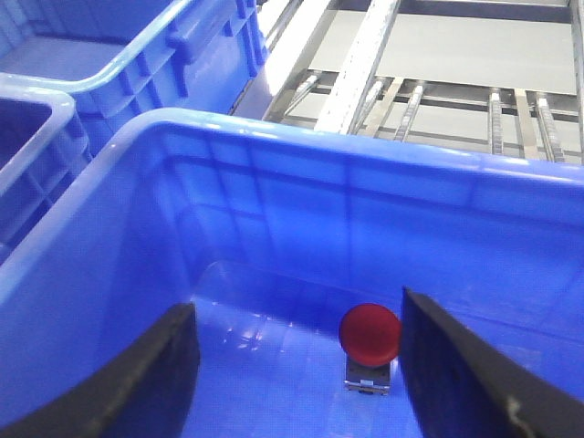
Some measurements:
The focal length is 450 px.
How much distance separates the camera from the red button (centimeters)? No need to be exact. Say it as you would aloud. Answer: Twenty-seven centimetres.
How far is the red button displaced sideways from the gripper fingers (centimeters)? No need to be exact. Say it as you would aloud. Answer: Right five centimetres.
